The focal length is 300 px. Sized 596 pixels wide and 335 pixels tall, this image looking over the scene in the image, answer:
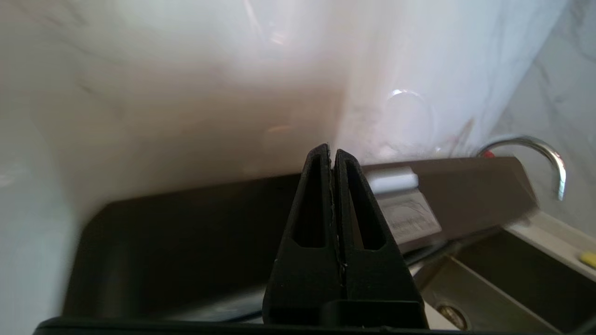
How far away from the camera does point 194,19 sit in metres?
0.185

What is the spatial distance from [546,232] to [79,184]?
102.6 centimetres

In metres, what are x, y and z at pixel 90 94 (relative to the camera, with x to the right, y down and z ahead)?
(-0.119, -0.044, 0.172)

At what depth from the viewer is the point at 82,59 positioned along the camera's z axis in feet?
0.528

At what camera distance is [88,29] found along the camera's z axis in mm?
156

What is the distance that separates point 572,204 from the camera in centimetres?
77.8

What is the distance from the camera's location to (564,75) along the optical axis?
0.697m

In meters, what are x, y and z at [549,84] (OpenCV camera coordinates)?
(0.601, -0.208, 0.718)

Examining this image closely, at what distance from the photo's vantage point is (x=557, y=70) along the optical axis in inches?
27.61

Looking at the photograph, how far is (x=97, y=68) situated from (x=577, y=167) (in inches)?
39.05

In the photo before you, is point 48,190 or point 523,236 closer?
point 48,190

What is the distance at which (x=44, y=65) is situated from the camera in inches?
6.02

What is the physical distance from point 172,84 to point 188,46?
2.7cm

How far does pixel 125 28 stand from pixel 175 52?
0.030 metres

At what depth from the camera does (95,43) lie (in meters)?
0.161

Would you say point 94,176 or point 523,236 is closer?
point 94,176

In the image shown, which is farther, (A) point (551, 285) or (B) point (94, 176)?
(A) point (551, 285)

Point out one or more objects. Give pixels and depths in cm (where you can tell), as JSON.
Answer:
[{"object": "white marble wall", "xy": [163, 83], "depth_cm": 19.4}, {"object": "lid", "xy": [186, 242]}]
